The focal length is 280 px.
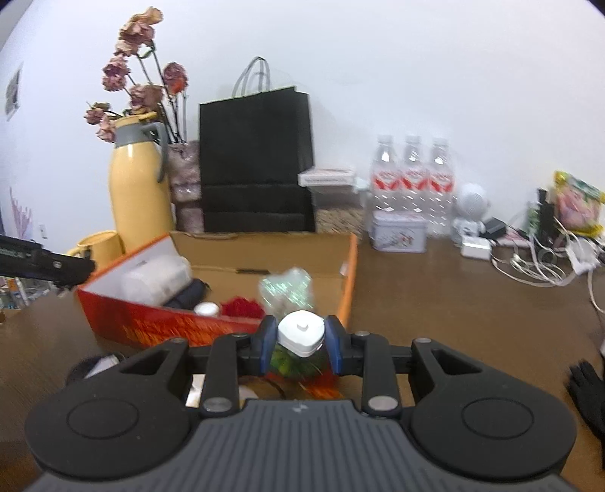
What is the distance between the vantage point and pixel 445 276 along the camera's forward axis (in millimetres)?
417

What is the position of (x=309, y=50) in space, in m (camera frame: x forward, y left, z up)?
(0.549, -0.018, 0.485)

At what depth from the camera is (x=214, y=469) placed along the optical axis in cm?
3.6

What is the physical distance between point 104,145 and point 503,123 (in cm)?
125.6

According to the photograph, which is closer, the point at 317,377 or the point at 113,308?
the point at 317,377

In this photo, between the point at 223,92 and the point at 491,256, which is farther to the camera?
the point at 223,92

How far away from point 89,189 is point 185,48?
0.70 meters

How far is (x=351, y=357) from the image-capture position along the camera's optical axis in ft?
0.30

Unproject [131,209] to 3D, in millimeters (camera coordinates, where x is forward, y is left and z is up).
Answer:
(503, 352, 90)

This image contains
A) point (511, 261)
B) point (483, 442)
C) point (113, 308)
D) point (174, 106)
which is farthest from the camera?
point (174, 106)

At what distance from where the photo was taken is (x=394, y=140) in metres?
0.58

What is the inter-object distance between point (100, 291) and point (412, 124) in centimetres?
67.2

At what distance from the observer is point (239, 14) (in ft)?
1.78

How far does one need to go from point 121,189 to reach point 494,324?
0.68 meters

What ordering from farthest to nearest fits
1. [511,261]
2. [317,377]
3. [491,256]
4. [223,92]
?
[223,92], [491,256], [511,261], [317,377]

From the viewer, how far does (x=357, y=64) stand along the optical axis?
537 millimetres

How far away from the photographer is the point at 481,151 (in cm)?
52.7

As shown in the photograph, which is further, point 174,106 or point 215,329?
point 174,106

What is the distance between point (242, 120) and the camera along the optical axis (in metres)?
0.55

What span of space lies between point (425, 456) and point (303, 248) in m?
0.40

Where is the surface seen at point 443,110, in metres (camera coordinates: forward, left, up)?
(0.522, -0.321, 0.323)

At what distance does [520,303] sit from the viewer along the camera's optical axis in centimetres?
31.6

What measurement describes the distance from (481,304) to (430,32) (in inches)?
23.59
